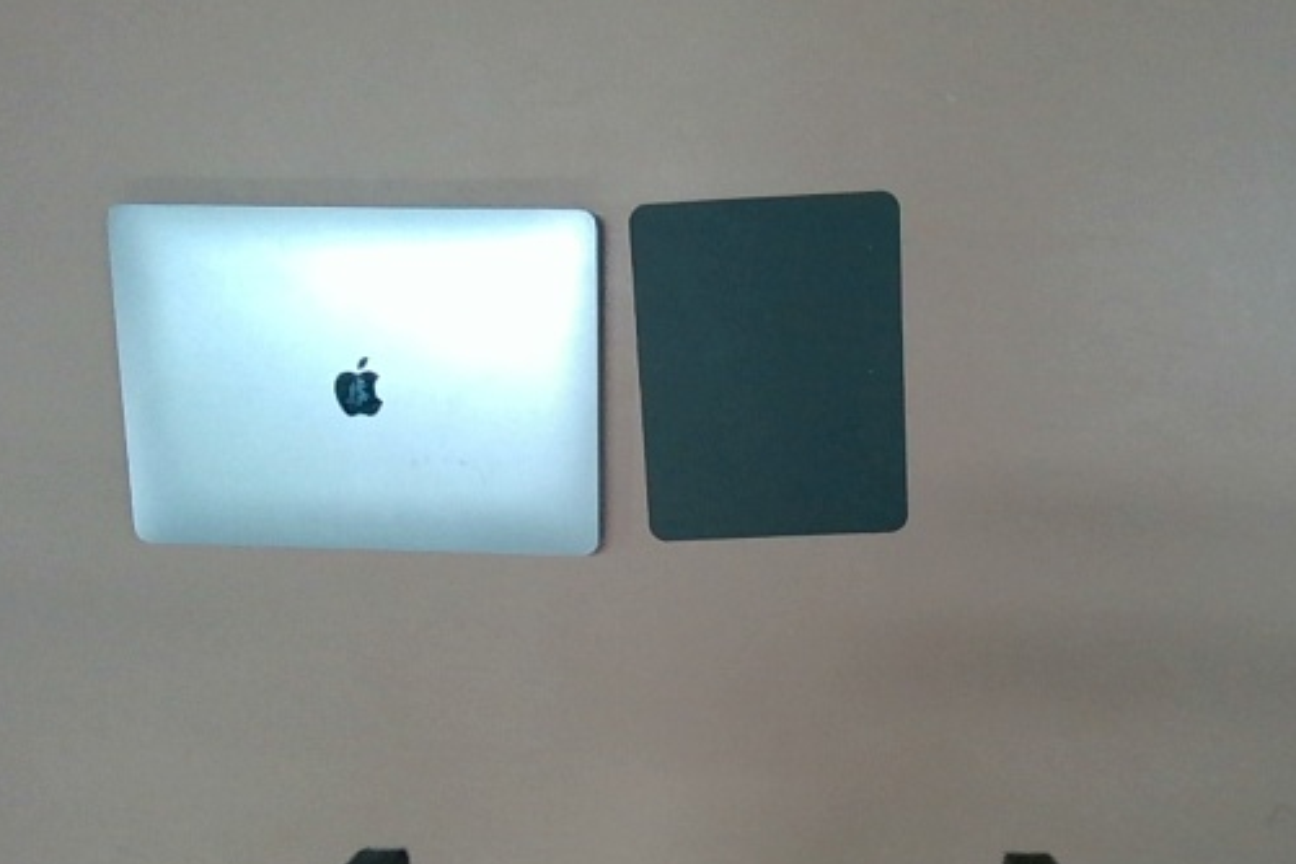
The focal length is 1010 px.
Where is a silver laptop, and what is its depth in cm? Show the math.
Location: (355, 378)
Endpoints: (123, 375), (599, 382)
Size in the image = √((599 − 123)² + (382 − 375)²) = 476 px
Physical size ≈ 30.3 cm
Distance from the camera = focal length × physical size ÷ size in the image = 1010 × 30.3 ÷ 476 = 64.3 cm
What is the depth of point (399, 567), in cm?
64.8
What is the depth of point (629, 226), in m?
0.610
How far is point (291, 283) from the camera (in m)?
0.613
